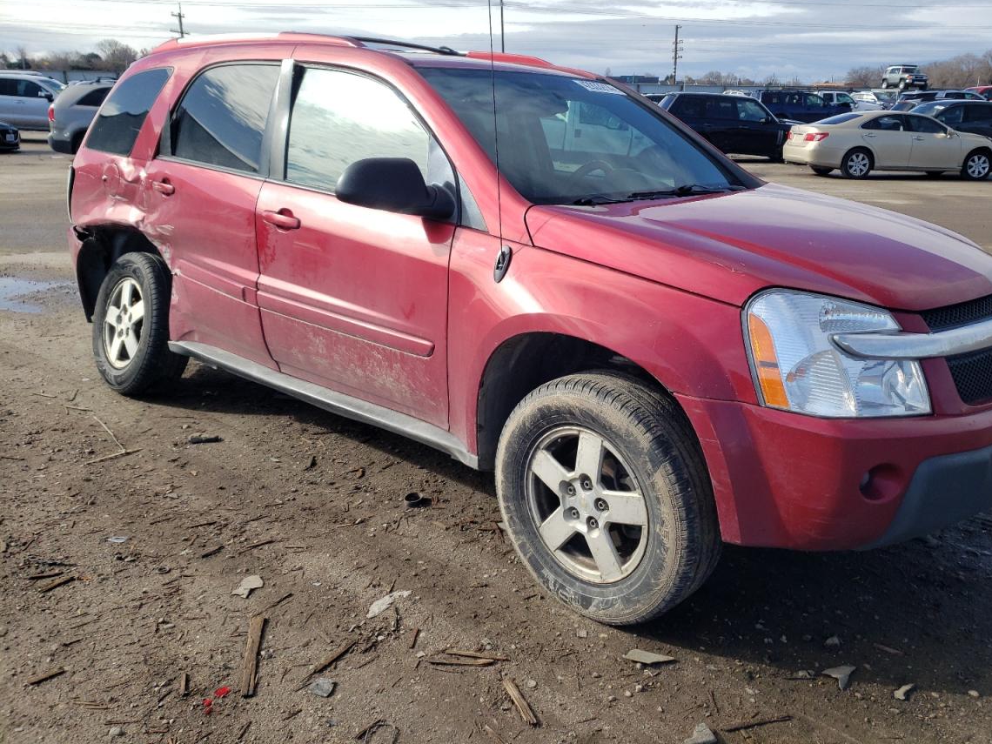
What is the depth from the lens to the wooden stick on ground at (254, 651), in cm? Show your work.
Edge pixels: (258, 613), (245, 697)
Real span across the view ≈ 25.1 cm
Span in the image = sqrt((258 - 245)^2 + (697 - 613)^2) = 85 px
Focal length ≈ 940 px
Depth = focal length * real span / span in the image = 940 * 25.1 / 85 = 277.6 cm
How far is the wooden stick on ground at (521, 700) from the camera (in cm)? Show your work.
Edge pixels: (504, 677), (534, 726)
Real span across the view ≈ 15.9 cm
Span in the image = sqrt((534 - 504)^2 + (726 - 677)^2) = 57 px
Depth = focal length * real span / span in the image = 940 * 15.9 / 57 = 262.2 cm
